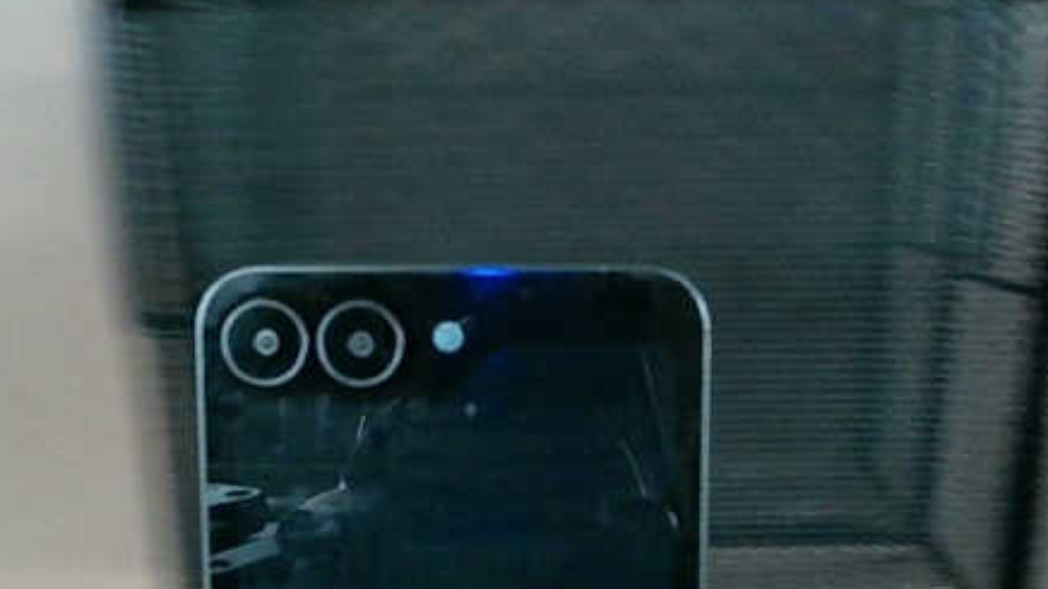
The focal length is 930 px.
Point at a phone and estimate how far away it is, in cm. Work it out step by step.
Position in the image: (455, 457)
Edges: (203, 542), (703, 542)
Size in the image = 703 - 203 = 500 px
Actual size ≈ 7.4 cm
Depth = focal length * actual size / size in the image = 930 * 7.4 / 500 = 13.8 cm
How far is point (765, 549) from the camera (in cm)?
33.8
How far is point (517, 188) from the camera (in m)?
0.365
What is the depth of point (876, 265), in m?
0.370
